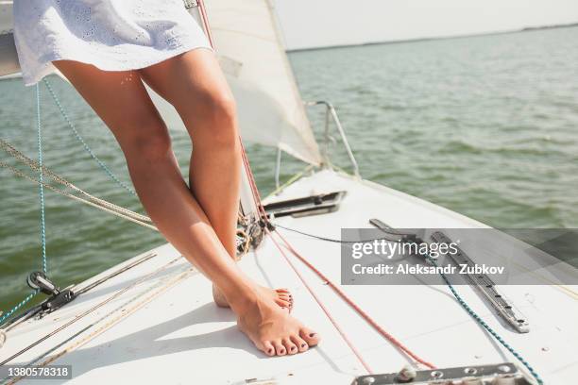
Would the red rope at x=356, y=306 be farther from the viewpoint than the blue rope at x=42, y=178? Return a boolean. False
Quick one: the spot at x=120, y=55 or the spot at x=469, y=269, which is farther out from the camera? The spot at x=469, y=269
I want to know how far the spot at x=244, y=239 is from the camera. About 1.79 m
Can you tell how far the spot at x=529, y=309 is from the camera? About 1.42 m
